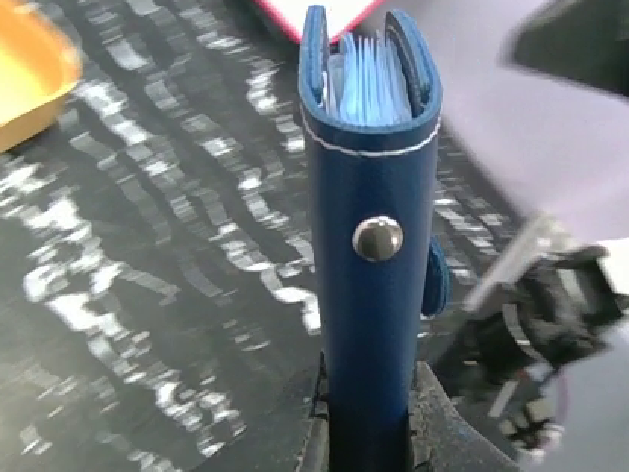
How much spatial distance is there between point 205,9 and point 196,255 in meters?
0.281

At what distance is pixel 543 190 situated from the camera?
81.2 cm

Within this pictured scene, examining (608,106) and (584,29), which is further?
(608,106)

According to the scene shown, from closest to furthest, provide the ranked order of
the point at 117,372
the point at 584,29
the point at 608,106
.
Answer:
1. the point at 584,29
2. the point at 117,372
3. the point at 608,106

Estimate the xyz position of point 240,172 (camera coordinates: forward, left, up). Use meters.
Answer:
(0.558, 0.060, 0.052)

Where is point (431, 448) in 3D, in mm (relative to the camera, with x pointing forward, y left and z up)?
(89, -16, -30)

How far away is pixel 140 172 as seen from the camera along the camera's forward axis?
0.499 meters

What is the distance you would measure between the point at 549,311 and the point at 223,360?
25.8cm

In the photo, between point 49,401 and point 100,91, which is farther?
point 100,91

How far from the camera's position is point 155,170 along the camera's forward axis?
0.509 m

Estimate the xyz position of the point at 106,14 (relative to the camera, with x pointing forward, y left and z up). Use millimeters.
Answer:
(572, 168, 180)

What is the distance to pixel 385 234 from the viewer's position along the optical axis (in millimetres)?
90

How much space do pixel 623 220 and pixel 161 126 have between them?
55.5 cm

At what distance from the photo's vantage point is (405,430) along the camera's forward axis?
4.00 inches

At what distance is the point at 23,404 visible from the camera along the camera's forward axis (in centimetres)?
36.7

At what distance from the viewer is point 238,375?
1.476 ft

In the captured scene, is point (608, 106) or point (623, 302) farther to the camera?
point (608, 106)

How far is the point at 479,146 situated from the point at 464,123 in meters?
0.034

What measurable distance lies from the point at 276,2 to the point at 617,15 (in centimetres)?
48.4

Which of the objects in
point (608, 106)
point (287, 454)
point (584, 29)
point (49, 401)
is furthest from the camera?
point (608, 106)

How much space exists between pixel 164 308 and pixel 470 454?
15.11 inches

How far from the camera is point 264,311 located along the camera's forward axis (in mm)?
492

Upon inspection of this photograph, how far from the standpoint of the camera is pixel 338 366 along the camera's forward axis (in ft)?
0.337
